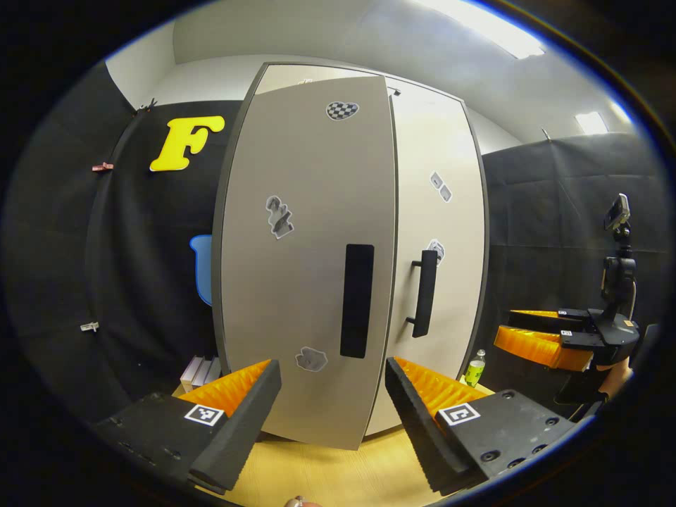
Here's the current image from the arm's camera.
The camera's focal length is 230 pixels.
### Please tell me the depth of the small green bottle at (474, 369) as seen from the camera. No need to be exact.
0.62 m

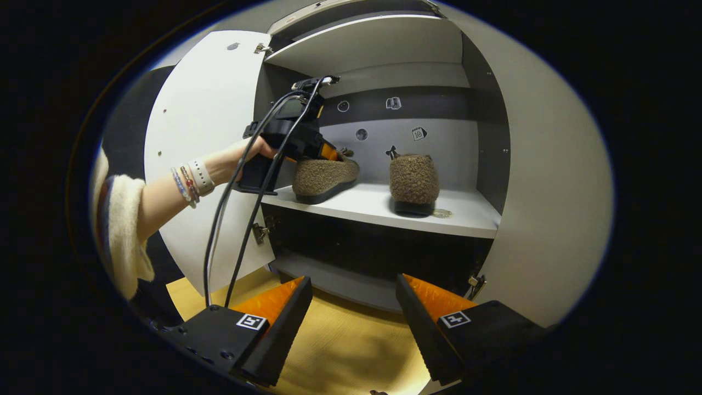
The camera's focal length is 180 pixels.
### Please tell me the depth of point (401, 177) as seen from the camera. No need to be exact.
0.22 m

